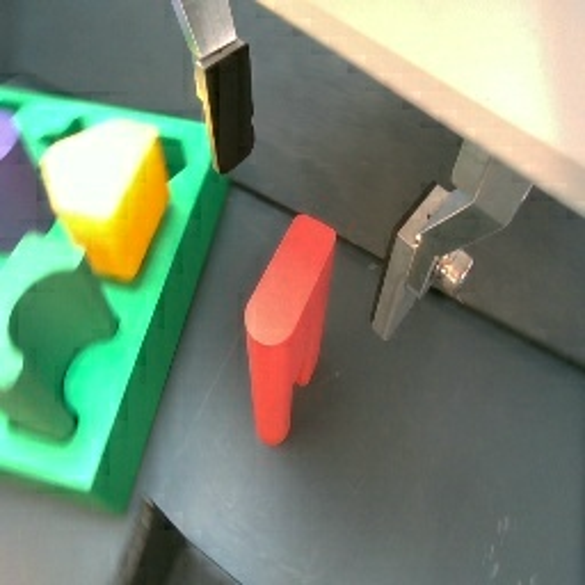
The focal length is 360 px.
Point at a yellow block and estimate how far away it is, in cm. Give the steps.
Position in the image: (106, 181)
Opposite edges: (60, 218), (165, 186)
Size in the image = √((165 − 60)² + (218 − 186)²) = 110 px
Physical size ≈ 6.6 cm
Depth = focal length × physical size ÷ size in the image = 360 × 6.6 ÷ 110 = 21.6 cm
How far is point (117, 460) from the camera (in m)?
0.200
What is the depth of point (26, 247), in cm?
17.7
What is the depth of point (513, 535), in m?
0.214
